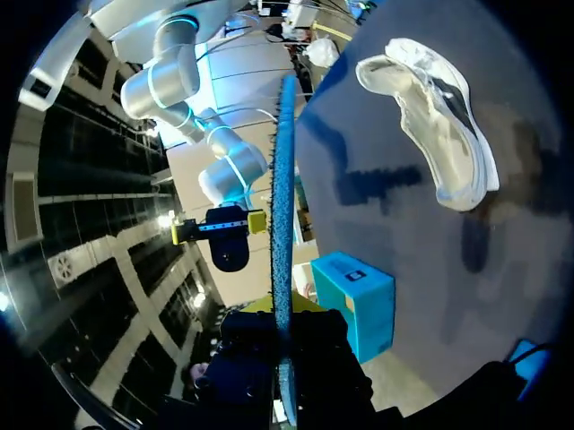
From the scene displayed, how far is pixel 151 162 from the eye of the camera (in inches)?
204.18

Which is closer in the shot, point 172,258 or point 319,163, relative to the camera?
point 319,163

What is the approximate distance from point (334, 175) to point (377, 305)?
46.1cm

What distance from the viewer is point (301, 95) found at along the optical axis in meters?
1.79

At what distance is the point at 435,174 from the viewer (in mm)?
181

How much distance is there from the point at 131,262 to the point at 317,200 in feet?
18.22

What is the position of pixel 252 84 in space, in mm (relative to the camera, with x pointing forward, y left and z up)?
(1883, 407, 1662)

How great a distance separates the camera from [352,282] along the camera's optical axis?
0.50 metres

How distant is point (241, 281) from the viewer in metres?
2.60

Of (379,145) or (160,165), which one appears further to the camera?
(160,165)

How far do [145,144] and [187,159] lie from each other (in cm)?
495.9

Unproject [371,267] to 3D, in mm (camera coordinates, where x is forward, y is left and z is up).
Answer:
(552, -277, -155)

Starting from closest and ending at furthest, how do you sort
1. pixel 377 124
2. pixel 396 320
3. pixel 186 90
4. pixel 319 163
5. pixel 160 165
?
pixel 186 90, pixel 377 124, pixel 396 320, pixel 319 163, pixel 160 165

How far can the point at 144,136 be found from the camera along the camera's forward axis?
463.5cm

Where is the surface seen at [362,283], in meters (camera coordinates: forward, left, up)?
(0.475, -0.215, -0.178)

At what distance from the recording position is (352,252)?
2.223ft

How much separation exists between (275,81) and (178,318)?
718.8 cm

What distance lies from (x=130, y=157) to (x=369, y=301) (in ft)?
21.71

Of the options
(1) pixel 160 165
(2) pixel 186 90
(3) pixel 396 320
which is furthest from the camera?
(1) pixel 160 165

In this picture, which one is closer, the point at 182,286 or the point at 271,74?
the point at 271,74

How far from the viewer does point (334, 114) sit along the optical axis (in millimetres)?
524

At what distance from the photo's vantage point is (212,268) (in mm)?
2432

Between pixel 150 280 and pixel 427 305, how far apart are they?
641.2 cm
